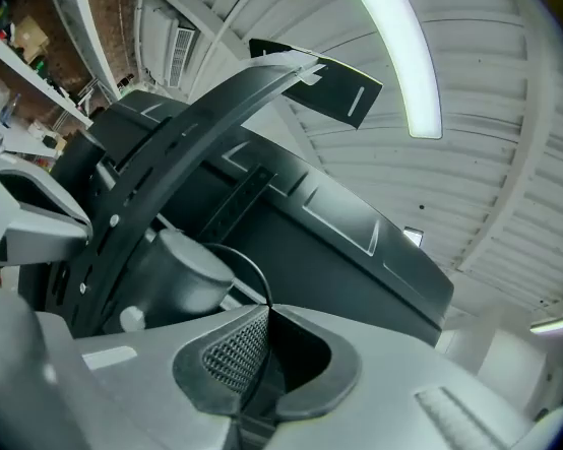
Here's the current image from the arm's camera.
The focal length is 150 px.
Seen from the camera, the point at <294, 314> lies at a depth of 92mm.
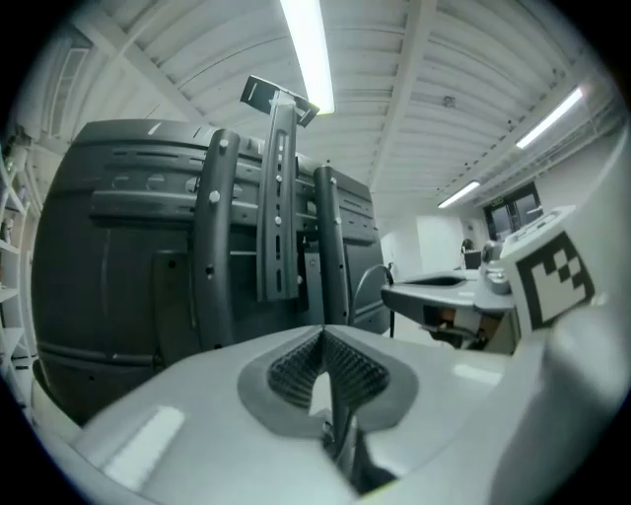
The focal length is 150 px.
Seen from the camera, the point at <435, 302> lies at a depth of 103mm.
